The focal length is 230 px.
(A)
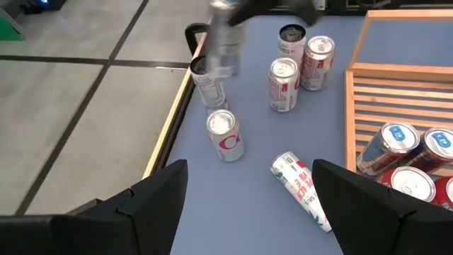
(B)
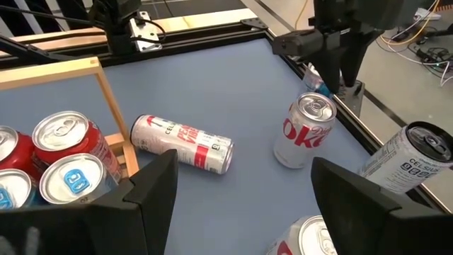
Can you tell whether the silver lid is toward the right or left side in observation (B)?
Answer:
left
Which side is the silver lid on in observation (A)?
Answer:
right
